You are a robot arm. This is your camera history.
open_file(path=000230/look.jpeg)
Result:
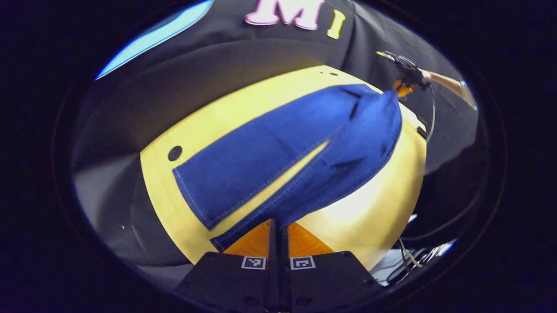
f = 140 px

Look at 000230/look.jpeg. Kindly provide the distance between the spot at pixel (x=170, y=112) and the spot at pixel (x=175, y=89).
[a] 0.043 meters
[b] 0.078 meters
b
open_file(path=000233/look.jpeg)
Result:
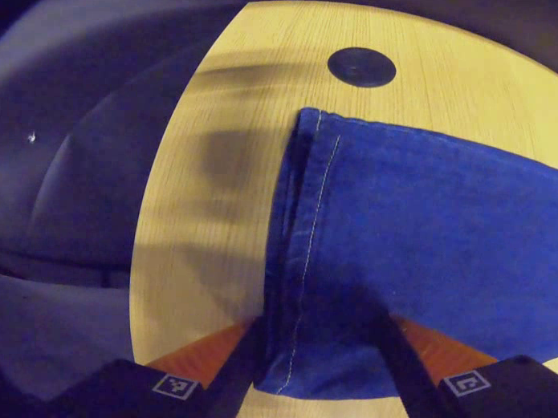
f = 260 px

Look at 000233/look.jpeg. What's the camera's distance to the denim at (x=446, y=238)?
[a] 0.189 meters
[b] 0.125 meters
b
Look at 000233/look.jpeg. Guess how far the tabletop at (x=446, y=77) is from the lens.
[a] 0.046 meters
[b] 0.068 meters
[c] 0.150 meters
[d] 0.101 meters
c
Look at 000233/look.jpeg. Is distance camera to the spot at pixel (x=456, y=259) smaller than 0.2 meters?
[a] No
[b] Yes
b
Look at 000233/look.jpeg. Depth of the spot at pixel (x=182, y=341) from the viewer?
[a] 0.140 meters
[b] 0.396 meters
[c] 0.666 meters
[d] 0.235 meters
a
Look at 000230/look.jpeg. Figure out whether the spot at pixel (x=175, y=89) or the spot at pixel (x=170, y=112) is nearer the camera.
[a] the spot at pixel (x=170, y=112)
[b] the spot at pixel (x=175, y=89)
b
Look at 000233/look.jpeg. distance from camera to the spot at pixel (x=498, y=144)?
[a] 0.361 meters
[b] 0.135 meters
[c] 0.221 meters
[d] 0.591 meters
b
